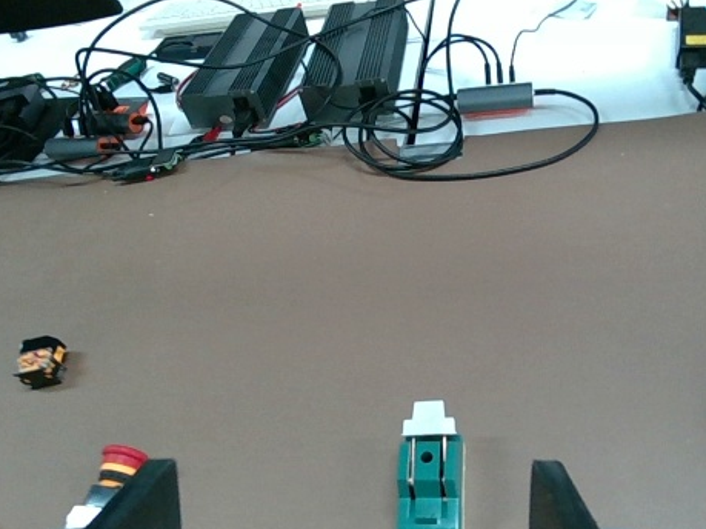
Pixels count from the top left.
**Question:** Depth to point (339, 36), please. [cm] Just the number.
**Answer:** 86.2

**Question:** Estimate how far from the lens point (703, 459) is. [cm] Just the number.
**Answer:** 40.3

**Question:** From the camera's point of view, is point (189, 252) or point (362, 37) farther away?
**Answer:** point (362, 37)

**Question:** I'd like the distance from the camera to point (2, 54). [cm] Just the number.
**Answer:** 122.2

**Question:** what depth is point (180, 9) at
[cm] Just the number.
**Answer:** 115.9

**Question:** What distance separates point (9, 0) from the camera in cm? Just the number.
**Answer:** 85.9

